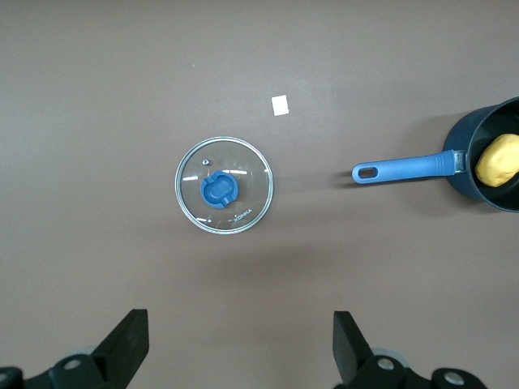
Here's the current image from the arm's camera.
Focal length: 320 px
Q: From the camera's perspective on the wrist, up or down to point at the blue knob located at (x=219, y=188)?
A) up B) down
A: A)
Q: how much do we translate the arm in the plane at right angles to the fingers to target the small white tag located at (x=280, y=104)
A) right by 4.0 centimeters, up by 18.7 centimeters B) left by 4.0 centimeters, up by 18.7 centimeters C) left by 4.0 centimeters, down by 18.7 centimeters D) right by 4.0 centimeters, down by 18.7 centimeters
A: A)
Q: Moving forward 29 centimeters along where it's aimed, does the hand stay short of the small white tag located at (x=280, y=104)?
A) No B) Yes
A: B)
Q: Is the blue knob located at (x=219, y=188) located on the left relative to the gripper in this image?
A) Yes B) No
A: A)
